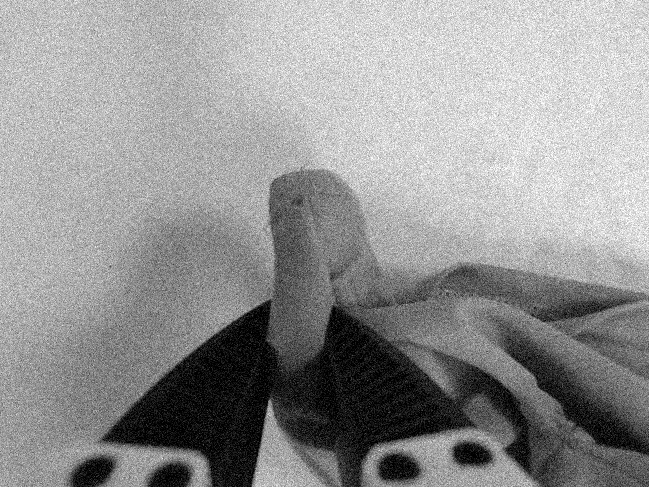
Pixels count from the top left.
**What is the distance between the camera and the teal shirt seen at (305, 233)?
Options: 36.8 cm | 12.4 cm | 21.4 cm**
12.4 cm

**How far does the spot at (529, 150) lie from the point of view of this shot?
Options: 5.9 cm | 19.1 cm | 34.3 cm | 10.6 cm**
19.1 cm

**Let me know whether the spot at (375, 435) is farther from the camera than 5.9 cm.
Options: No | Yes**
Yes

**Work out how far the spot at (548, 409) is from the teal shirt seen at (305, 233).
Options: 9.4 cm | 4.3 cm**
9.4 cm

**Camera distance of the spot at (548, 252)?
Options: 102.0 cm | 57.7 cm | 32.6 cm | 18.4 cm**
18.4 cm

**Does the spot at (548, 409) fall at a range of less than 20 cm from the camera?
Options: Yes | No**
Yes

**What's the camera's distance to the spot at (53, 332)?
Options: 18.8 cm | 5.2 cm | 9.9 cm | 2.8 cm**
18.8 cm

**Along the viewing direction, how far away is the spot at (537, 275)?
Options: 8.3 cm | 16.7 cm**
16.7 cm

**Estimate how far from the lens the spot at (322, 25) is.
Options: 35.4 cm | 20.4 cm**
20.4 cm

